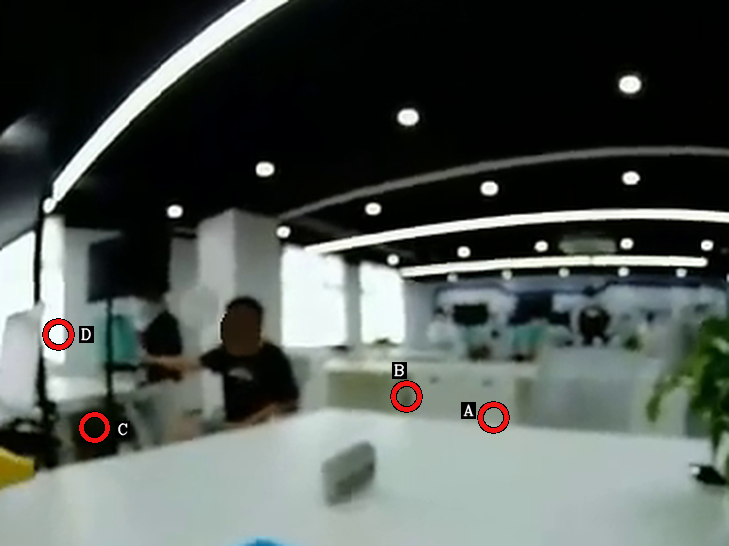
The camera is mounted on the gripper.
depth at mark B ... 356 cm
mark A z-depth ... 251 cm
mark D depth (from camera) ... 330 cm
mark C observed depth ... 204 cm
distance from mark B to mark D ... 340 cm
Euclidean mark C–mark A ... 253 cm
